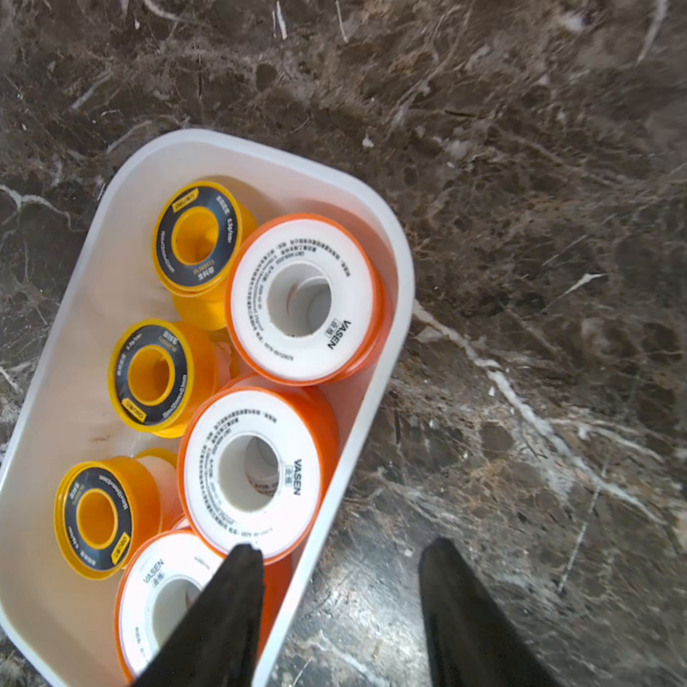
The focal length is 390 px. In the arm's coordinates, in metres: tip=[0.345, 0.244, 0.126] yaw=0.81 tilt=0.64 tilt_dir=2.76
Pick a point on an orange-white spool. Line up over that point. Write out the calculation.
Orange-white spool: pixel (230, 459)
Where the gripper would land: (400, 472)
Gap right in the picture ≈ -0.076 m
Gap up in the picture ≈ 0.009 m
Picture right, in the arm's axes = (cos(yaw), sin(yaw)) = (cos(0.81), sin(0.81)) = (0.689, 0.724)
Picture up, in the arm's axes = (-sin(yaw), cos(yaw)) = (-0.724, 0.689)
Move = gap right × picture right + gap up × picture up = -0.076 × (0.689, 0.724) + 0.009 × (-0.724, 0.689) = (-0.059, -0.049) m
New position = tip + move = (0.345, 0.244) + (-0.059, -0.049) = (0.286, 0.195) m
Distance to move = √((-0.059)² + (-0.049)²) = 0.077 m
Lined up to begin with (within 0.02 m)? 0.077 ≥ 0.02, so no
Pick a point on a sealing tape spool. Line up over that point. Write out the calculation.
Sealing tape spool: pixel (306, 289)
Where the gripper would land: (400, 472)
Gap right in the picture ≈ -0.037 m
Gap up in the picture ≈ 0.082 m
Picture right, in the arm's axes = (cos(yaw), sin(yaw)) = (cos(0.81), sin(0.81)) = (0.689, 0.724)
Picture up, in the arm's axes = (-sin(yaw), cos(yaw)) = (-0.724, 0.689)
Move = gap right × picture right + gap up × picture up = -0.037 × (0.689, 0.724) + 0.082 × (-0.724, 0.689) = (-0.085, 0.030) m
New position = tip + move = (0.345, 0.244) + (-0.085, 0.030) = (0.260, 0.274) m
Distance to move = √((-0.085)² + 0.030²) = 0.090 m
Lined up to begin with (within 0.02 m)? 0.090 ≥ 0.02, so no
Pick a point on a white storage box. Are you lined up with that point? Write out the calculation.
White storage box: pixel (54, 609)
Where the gripper would land: (400, 472)
Gap right in the picture ≈ -0.166 m
Gap up in the picture ≈ -0.062 m
Picture right, in the arm's axes = (cos(yaw), sin(yaw)) = (cos(0.81), sin(0.81)) = (0.689, 0.724)
Picture up, in the arm's axes = (-sin(yaw), cos(yaw)) = (-0.724, 0.689)
Move = gap right × picture right + gap up × picture up = -0.166 × (0.689, 0.724) + (-0.062) × (-0.724, 0.689) = (-0.069, -0.163) m
New position = tip + move = (0.345, 0.244) + (-0.069, -0.163) = (0.276, 0.081) m
Distance to move = √((-0.069)² + (-0.163)²) = 0.177 m
Lined up (within 0.02 m)? 0.177 ≥ 0.02, so no
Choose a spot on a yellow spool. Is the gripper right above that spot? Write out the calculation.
Yellow spool: pixel (169, 368)
Where the gripper would land: (400, 472)
Gap right in the picture ≈ -0.113 m
Gap up in the picture ≈ 0.050 m
Picture right, in the arm's axes = (cos(yaw), sin(yaw)) = (cos(0.81), sin(0.81)) = (0.689, 0.724)
Picture up, in the arm's axes = (-sin(yaw), cos(yaw)) = (-0.724, 0.689)
Move = gap right × picture right + gap up × picture up = -0.113 × (0.689, 0.724) + 0.050 × (-0.724, 0.689) = (-0.114, -0.047) m
New position = tip + move = (0.345, 0.244) + (-0.114, -0.047) = (0.231, 0.197) m
Distance to move = √((-0.114)² + (-0.047)²) = 0.123 m
Lined up (within 0.02 m)? 0.123 ≥ 0.02, so no
